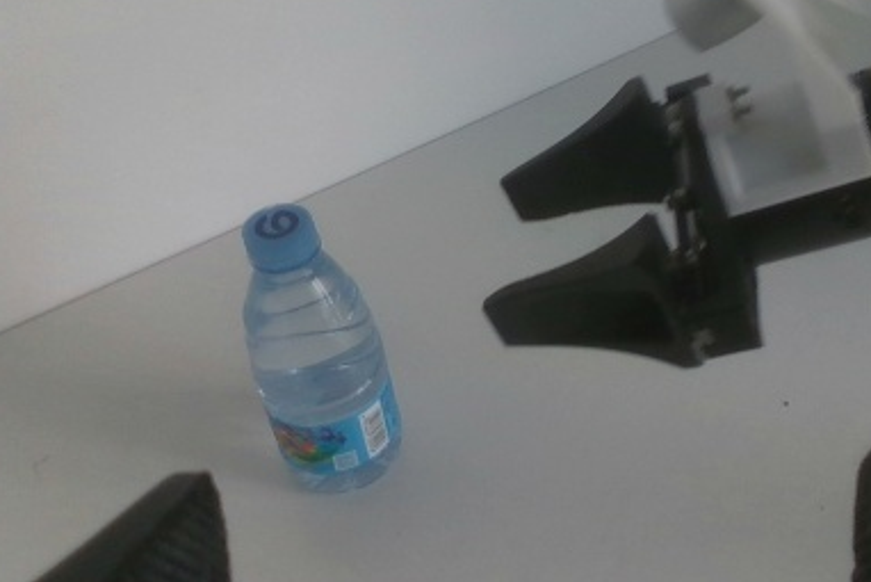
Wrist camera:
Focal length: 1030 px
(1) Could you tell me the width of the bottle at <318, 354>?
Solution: The bottle at <318, 354>: about 62 mm.
